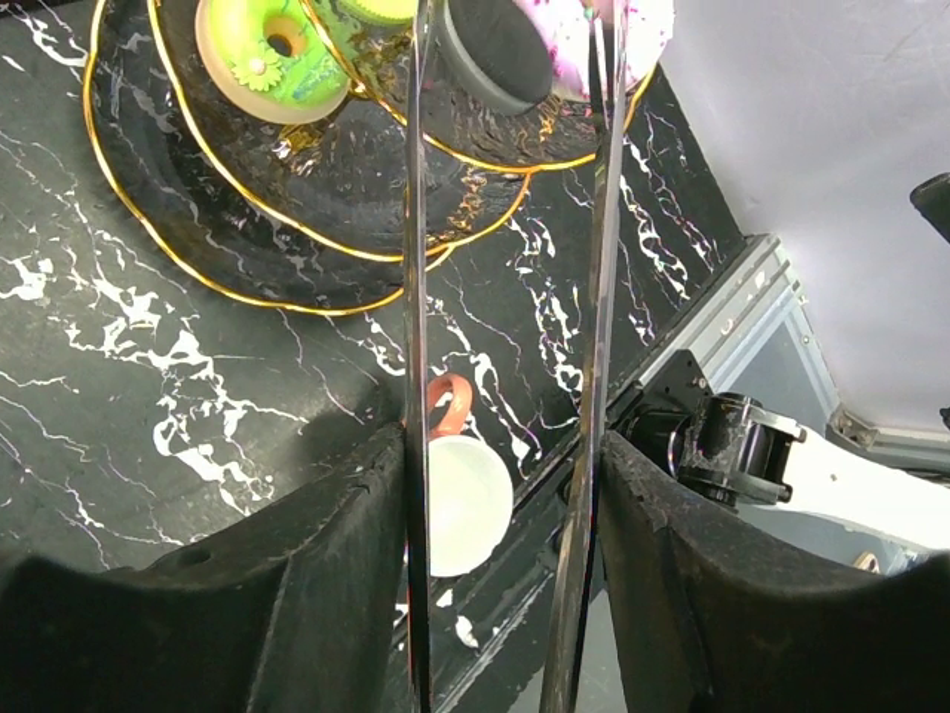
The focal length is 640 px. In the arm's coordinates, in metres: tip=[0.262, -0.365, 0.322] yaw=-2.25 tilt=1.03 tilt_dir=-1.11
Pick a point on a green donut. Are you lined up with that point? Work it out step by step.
Green donut: pixel (269, 52)
Going straight down, the gripper lands at: (225, 397)
Error right in the image ≈ -0.013 m (measured parallel to the ground, though from here the point appears right of the landing spot)
Error up in the image ≈ 0.151 m
Image right, in the arm's axes = (cos(yaw), sin(yaw)) = (cos(-2.25), sin(-2.25)) = (-0.628, -0.778)
Image up, in the arm's axes = (-sin(yaw), cos(yaw)) = (0.778, -0.628)
Move = error right × image right + error up × image up = -0.013 × (-0.628, -0.778) + 0.151 × (0.778, -0.628) = (0.126, -0.085) m
New position = tip + move = (0.262, -0.365) + (0.126, -0.085) = (0.388, -0.450) m
Distance to move = √(0.126² + (-0.085)²) = 0.152 m
Lined up (within 0.02 m)? 0.152 ≥ 0.02, so no
